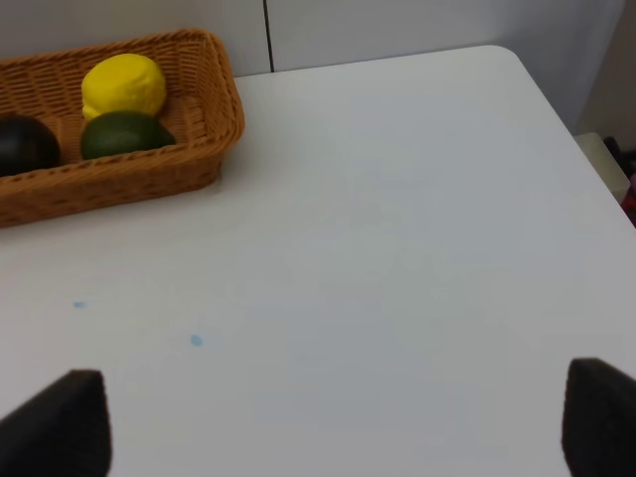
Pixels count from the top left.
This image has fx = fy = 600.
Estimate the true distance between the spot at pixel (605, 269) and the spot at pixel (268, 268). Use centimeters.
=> 25 centimeters
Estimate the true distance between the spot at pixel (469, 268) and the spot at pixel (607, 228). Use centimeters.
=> 12 centimeters
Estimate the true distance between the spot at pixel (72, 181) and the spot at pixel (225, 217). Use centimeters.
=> 12 centimeters
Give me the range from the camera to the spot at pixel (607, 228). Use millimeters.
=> 477 millimeters
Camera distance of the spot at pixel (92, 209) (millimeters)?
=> 518 millimeters
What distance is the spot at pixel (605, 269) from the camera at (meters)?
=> 0.45 meters
